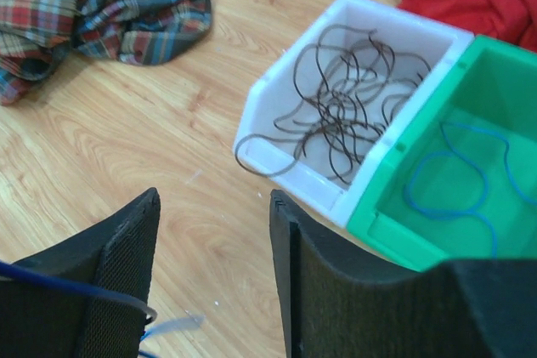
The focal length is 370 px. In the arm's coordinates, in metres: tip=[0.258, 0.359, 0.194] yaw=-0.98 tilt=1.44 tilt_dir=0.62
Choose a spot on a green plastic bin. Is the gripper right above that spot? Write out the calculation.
Green plastic bin: pixel (512, 93)
Spot straight below the gripper: (268, 293)
Error right in the image ≈ 0.211 m
Error up in the image ≈ 0.134 m
Image right, in the arm's axes = (cos(yaw), sin(yaw)) = (cos(-0.98), sin(-0.98)) = (0.557, -0.830)
Image up, in the arm's axes = (-sin(yaw), cos(yaw)) = (0.830, 0.557)
Move = error right · image right + error up · image up = 0.211 · (0.557, -0.830) + 0.134 · (0.830, 0.557) = (0.229, -0.100) m
Target = tip + move = (0.258, 0.359) + (0.229, -0.100) = (0.487, 0.259) m
Distance to move = √(0.229² + (-0.100)²) = 0.250 m
Lined up (within 0.02 m)? 0.250 ≥ 0.02, so no
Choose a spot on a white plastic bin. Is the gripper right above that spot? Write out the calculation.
White plastic bin: pixel (412, 34)
Spot straight below the gripper: (268, 293)
Error right in the image ≈ 0.145 m
Error up in the image ≈ 0.194 m
Image right, in the arm's axes = (cos(yaw), sin(yaw)) = (cos(-0.98), sin(-0.98)) = (0.557, -0.830)
Image up, in the arm's axes = (-sin(yaw), cos(yaw)) = (0.830, 0.557)
Move = error right · image right + error up · image up = 0.145 · (0.557, -0.830) + 0.194 · (0.830, 0.557) = (0.242, -0.012) m
Target = tip + move = (0.258, 0.359) + (0.242, -0.012) = (0.500, 0.347) m
Distance to move = √(0.242² + (-0.012)²) = 0.242 m
Lined up (within 0.02 m)? 0.242 ≥ 0.02, so no
